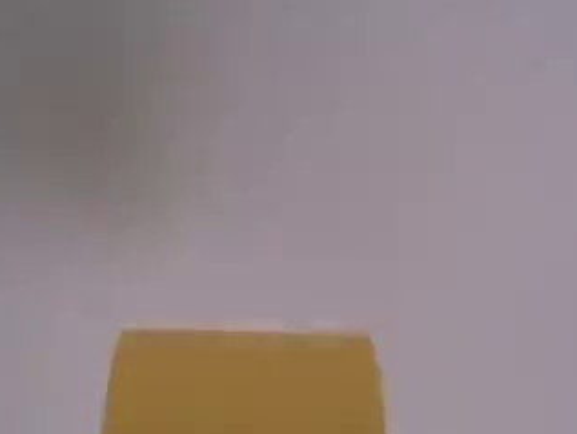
estimated 3D distance, the surface at <86, 336> to the surface at <481, 192>: 11.2 cm
farther from camera (the surface at <481, 192> vs the surface at <139, 208>): the surface at <481, 192>
dist the surface at <139, 208> to the surface at <246, 161>: 2.8 cm
the surface at <375, 126> depth from viewpoint: 17.9 cm
range to the surface at <261, 93>: 16.6 cm
the surface at <86, 336> camera range: 17.3 cm
the surface at <246, 161> camera range: 17.1 cm
3D distance between the surface at <375, 126> and the surface at <261, 93>: 3.1 cm
